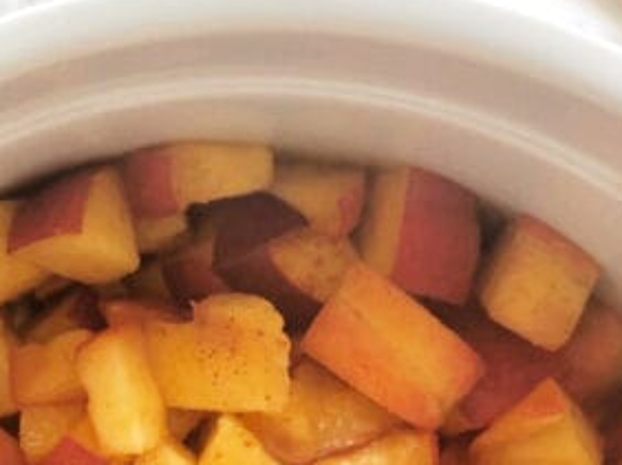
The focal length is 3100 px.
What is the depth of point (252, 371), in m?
0.504
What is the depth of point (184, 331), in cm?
50.8
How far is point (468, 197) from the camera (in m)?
0.506
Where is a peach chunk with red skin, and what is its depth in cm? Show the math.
Position in the image: (391, 349)
Edges: (327, 303), (462, 397)
Size in pixels = sqrt((462 - 327)^2 + (397 - 303)^2) = 165 px
Actual size ≈ 2.7 cm
Distance from the camera = focal length * actual size / size in pixels = 3100 * 2.7 / 165 = 50.7 cm
